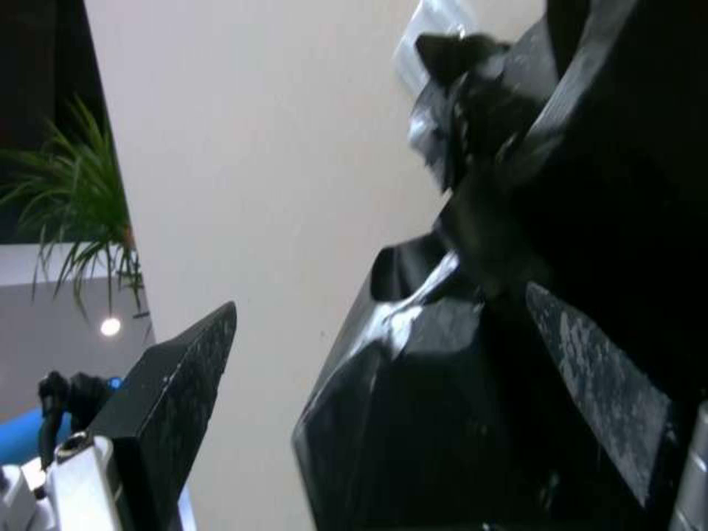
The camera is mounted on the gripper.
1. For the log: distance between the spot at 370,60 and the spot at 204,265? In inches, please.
Best guess: 12.4 in.
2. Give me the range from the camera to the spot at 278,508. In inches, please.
I'd say 13.4 in.
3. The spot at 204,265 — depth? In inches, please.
18.0 in.
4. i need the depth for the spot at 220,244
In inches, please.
The camera is 16.5 in from the spot at 220,244.
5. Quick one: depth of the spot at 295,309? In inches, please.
The depth is 12.4 in.
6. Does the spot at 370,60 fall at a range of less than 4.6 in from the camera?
no
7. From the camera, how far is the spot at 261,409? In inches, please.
Depth: 14.2 in.
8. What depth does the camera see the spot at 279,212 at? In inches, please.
Approximately 12.7 in.
